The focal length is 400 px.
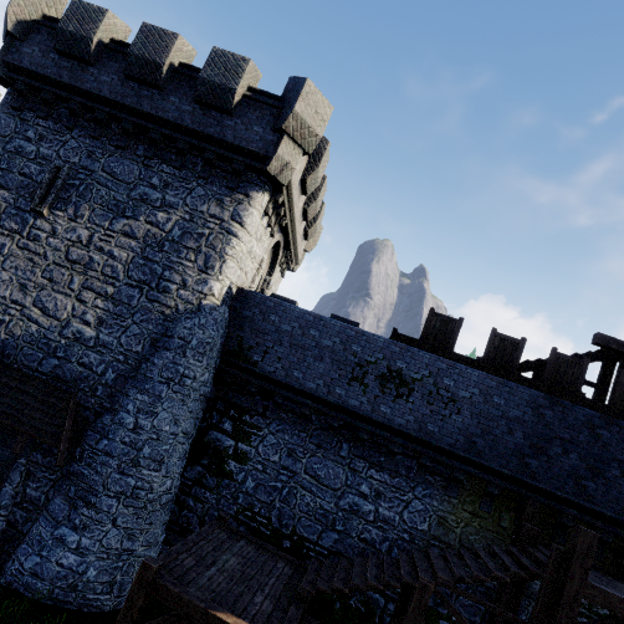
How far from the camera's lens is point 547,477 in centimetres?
1121

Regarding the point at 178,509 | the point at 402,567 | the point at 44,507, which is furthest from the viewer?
the point at 178,509

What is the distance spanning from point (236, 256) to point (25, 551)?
10.2m

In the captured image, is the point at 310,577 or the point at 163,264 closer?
the point at 310,577

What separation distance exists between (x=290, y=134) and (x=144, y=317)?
7394mm

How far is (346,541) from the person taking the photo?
12.0 m

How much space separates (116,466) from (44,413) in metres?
2.71

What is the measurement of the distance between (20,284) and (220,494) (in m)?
9.38

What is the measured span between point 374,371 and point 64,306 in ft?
33.0

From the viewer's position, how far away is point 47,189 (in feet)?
43.1

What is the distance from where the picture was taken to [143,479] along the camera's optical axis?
10.9m

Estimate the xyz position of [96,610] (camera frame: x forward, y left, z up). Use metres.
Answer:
(10.10, 5.73, -7.95)

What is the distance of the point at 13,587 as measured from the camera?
9.90 metres

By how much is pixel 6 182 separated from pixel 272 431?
12.2m

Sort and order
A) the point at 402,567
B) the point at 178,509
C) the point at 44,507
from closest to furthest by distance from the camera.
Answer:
the point at 402,567 < the point at 44,507 < the point at 178,509

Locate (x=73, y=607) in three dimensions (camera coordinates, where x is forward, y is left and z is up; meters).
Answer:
(9.83, 6.16, -7.65)

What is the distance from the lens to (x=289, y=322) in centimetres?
1356

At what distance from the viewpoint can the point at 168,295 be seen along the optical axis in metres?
12.5

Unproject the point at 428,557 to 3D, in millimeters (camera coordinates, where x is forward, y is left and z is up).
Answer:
(10005, -2969, -6312)

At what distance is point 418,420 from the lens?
12.1 metres

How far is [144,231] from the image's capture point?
12906 millimetres

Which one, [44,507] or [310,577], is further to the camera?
[44,507]
